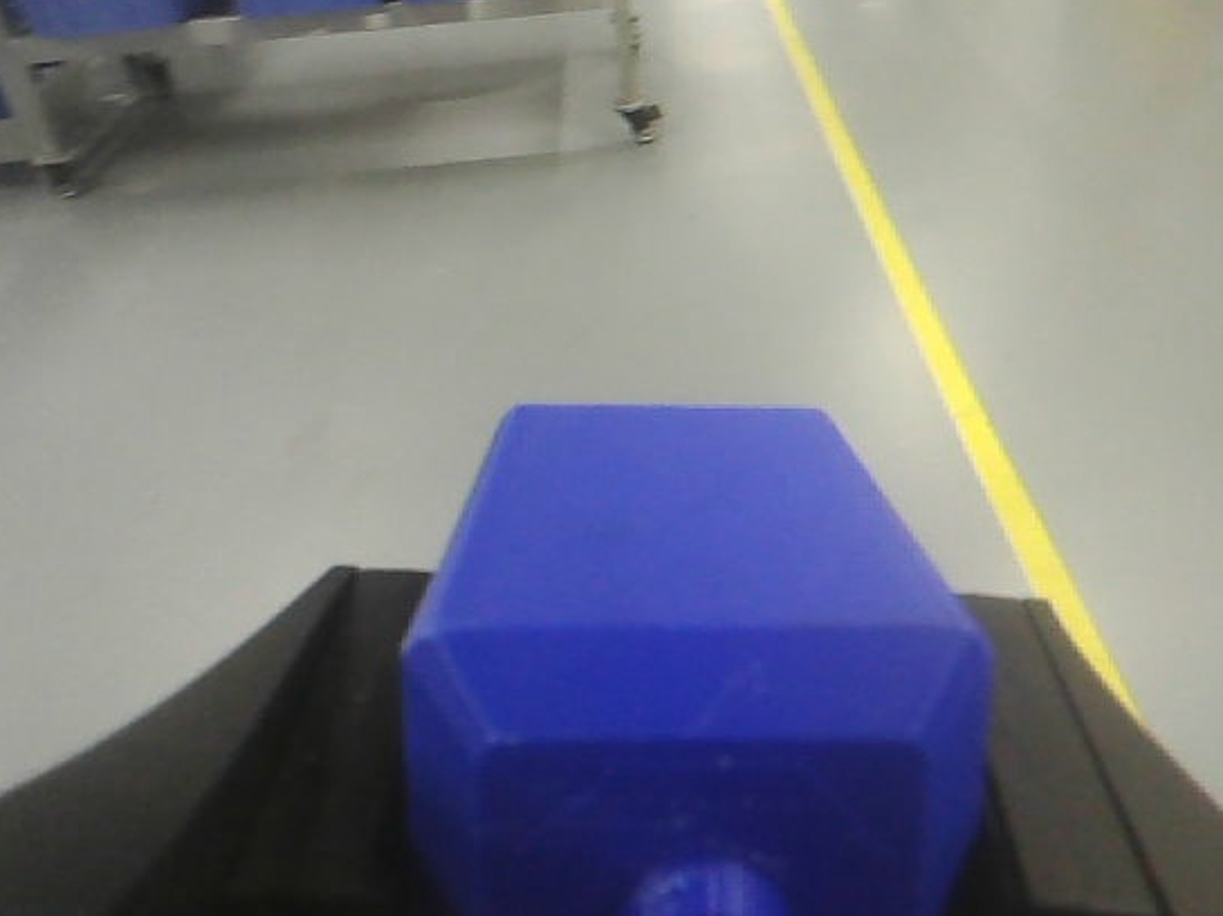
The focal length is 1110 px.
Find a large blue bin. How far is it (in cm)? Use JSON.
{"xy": [696, 676], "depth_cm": 8.7}
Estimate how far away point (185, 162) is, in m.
2.765
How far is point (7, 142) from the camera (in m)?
2.608
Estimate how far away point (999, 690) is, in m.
0.099
